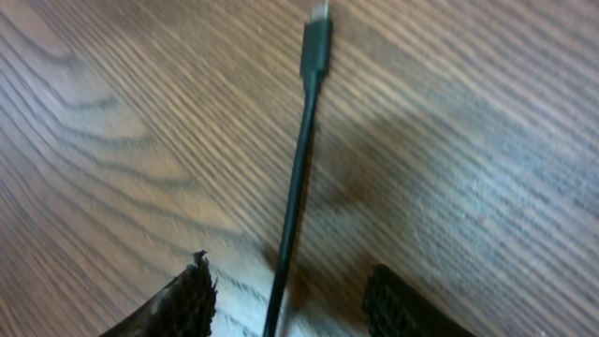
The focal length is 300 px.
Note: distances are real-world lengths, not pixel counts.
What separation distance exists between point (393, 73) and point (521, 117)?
0.04 metres

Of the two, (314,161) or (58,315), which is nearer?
(314,161)

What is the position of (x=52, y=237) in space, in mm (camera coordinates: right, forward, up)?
(-125, 154, -36)

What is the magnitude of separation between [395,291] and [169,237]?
0.329 feet

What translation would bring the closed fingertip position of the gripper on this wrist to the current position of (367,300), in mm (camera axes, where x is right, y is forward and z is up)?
(23, 4, -9)

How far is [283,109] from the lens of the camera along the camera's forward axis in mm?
123

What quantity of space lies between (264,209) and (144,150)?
0.216 ft

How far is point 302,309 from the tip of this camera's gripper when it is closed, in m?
0.03

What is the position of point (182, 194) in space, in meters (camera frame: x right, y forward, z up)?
(-0.050, 0.133, -0.012)

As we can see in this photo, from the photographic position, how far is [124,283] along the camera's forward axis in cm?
13.9

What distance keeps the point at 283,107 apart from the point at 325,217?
0.154 feet

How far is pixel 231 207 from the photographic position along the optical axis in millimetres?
126

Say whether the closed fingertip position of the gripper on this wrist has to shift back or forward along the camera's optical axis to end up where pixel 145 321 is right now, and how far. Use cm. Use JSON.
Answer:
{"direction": "back", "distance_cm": 3.7}

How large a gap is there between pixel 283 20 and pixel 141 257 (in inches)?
4.79

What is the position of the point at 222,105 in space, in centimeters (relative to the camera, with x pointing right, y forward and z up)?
(-3.2, 13.1, 2.7)

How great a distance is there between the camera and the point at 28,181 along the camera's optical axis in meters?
0.16

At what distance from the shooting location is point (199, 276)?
0.261 feet

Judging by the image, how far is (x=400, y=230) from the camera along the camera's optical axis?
10.7cm

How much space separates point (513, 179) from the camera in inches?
3.85

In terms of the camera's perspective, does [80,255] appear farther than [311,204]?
Yes

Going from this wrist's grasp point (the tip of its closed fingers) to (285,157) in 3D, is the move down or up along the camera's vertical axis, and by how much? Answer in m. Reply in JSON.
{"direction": "up", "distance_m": 0.039}

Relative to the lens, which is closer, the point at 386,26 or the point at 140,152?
the point at 386,26

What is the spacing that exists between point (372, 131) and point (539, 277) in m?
0.07

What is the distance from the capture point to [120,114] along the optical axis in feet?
0.48

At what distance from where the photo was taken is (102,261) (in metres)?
0.14
